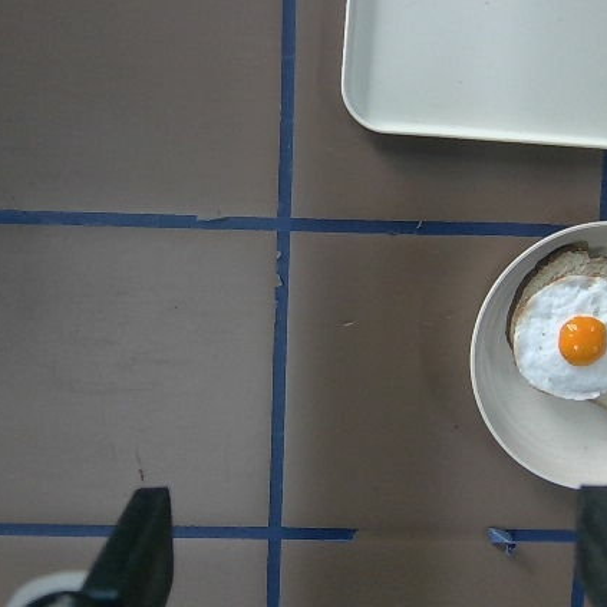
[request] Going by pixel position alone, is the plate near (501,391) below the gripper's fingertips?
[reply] no
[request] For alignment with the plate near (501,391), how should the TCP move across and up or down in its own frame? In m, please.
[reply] 0.123 m to the right and 0.075 m down
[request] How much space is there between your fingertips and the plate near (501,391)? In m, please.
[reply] 0.363 m
